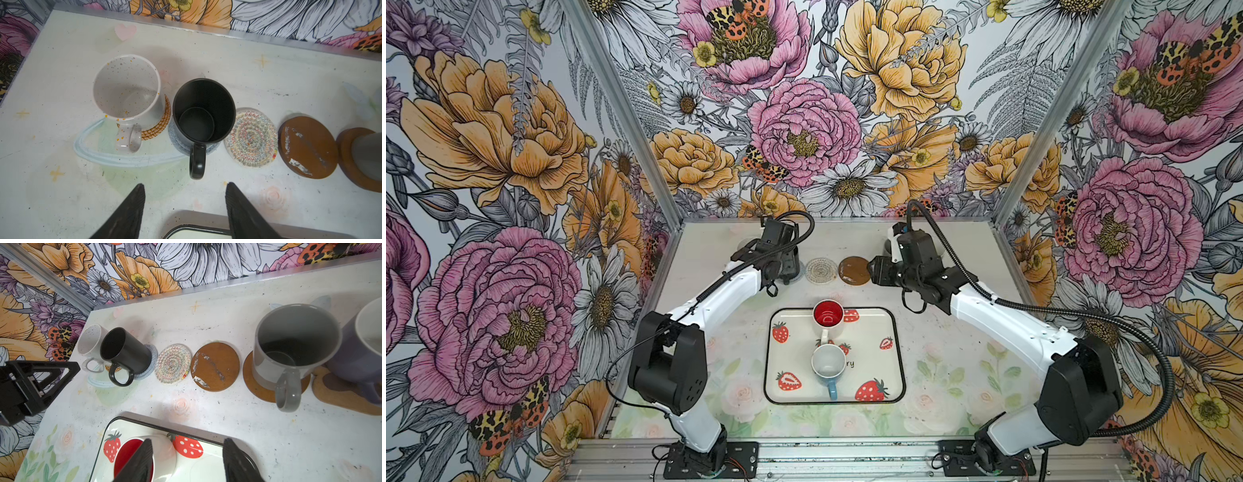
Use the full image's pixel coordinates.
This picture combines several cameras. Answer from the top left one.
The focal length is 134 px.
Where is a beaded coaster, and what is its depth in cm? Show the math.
Location: (251, 137)
Edges: (243, 164), (264, 114)
Apparent size = sqrt((264 - 243)^2 + (164 - 114)^2) = 54 px
Real size: about 10.5 cm
Depth = focal length * real size / apparent size = 134 * 10.5 / 54 = 26.1 cm
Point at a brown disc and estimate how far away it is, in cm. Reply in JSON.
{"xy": [308, 147], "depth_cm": 25.2}
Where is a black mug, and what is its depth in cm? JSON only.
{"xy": [203, 111], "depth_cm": 26.9}
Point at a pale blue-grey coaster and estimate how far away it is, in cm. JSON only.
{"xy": [175, 142], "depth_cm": 25.1}
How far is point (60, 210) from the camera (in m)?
0.219
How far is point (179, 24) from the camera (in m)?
0.352
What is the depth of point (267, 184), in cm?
24.3
